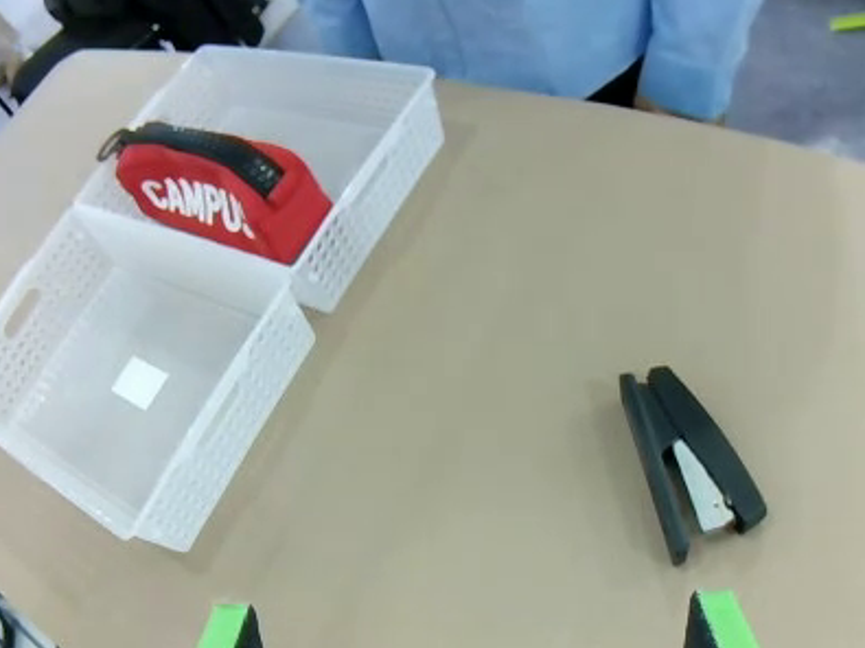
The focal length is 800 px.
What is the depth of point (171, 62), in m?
0.87
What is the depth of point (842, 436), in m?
0.46
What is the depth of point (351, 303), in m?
0.61
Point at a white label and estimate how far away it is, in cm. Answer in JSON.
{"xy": [139, 386], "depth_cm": 63.4}
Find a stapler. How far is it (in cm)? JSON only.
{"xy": [677, 441], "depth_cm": 46.5}
